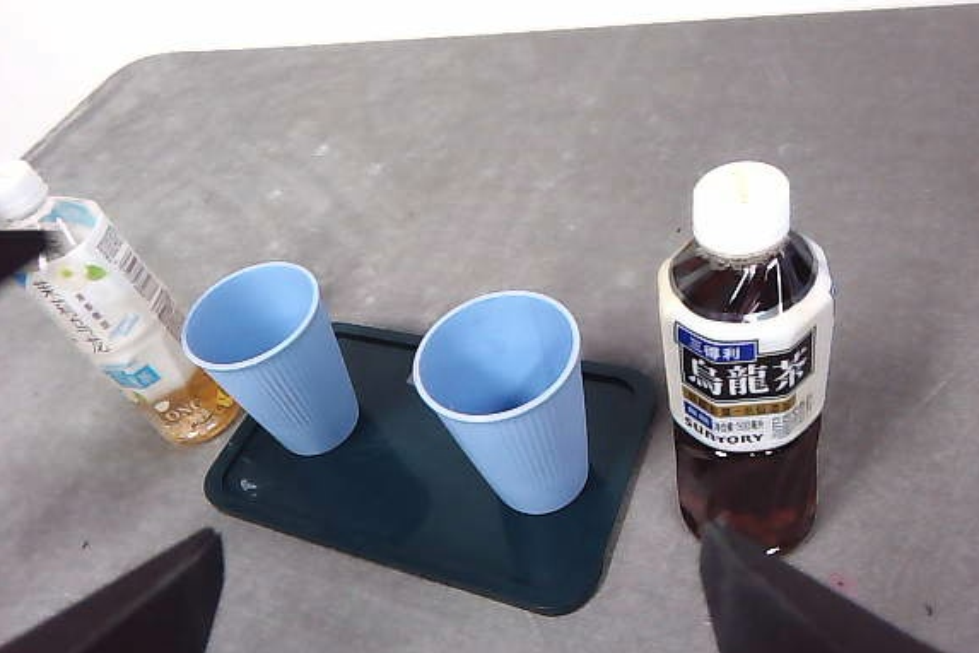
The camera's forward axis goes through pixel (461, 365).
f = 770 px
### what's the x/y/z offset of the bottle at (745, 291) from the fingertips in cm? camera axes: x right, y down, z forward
(9.5, -5.5, 13.8)

